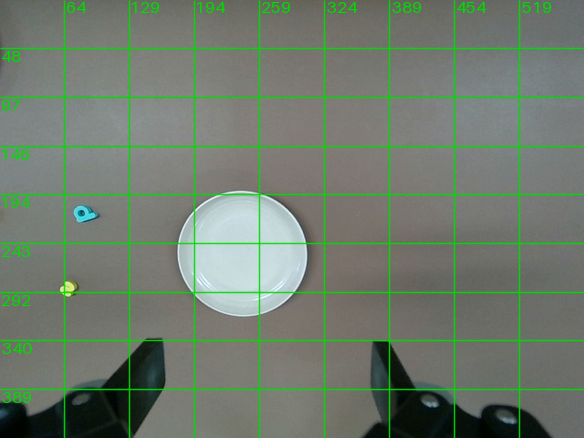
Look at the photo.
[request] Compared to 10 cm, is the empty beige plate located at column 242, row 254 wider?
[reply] yes
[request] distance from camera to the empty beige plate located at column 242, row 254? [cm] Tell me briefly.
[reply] Approximately 56.0 cm.
